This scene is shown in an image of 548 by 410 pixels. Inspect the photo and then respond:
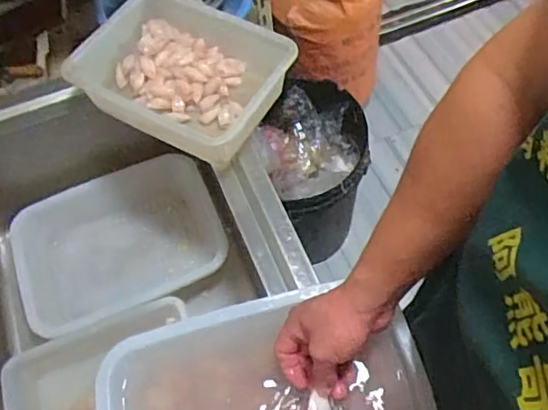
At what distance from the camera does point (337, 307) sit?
21.39 inches

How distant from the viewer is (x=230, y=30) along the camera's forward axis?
2.744ft

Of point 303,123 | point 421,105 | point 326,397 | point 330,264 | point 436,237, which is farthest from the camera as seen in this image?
point 421,105

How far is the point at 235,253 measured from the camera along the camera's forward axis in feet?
3.305

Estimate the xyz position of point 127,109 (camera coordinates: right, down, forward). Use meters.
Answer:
(-0.195, -0.129, 0.766)

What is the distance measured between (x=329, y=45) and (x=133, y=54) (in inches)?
25.38

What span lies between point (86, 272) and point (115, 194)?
15.4 cm

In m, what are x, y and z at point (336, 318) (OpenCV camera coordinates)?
(0.060, 0.108, 0.544)

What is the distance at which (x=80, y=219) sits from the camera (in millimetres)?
1058

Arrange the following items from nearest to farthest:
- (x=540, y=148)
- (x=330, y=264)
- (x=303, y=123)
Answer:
(x=540, y=148) → (x=303, y=123) → (x=330, y=264)

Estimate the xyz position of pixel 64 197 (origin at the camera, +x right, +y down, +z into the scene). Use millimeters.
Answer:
(-381, -14, 1051)

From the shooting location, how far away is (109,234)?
105.2 centimetres

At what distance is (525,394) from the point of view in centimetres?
33.1

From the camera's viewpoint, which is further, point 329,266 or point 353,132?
point 329,266

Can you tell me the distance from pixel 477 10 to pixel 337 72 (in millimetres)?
723

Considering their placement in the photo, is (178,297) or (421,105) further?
(421,105)

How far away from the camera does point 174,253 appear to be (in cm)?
102.2

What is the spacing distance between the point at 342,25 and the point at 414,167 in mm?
976

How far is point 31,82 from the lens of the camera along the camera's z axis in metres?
1.095

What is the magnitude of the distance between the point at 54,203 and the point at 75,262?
117mm

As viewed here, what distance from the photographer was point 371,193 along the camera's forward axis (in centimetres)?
156.5

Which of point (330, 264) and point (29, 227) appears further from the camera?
point (330, 264)

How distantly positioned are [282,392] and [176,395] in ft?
0.396
